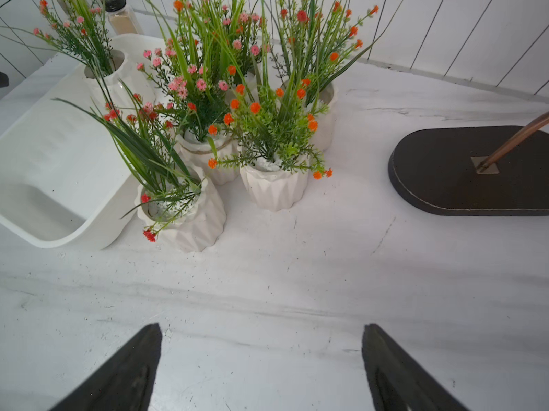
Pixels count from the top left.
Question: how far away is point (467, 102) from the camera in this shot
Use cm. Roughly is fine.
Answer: about 38cm

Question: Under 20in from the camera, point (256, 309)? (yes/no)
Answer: yes

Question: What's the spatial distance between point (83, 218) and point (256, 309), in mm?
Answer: about 296mm

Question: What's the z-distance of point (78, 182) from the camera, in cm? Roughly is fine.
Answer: about 37cm

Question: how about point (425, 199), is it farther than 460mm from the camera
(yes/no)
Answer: no

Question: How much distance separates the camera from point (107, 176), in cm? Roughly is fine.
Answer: about 37cm

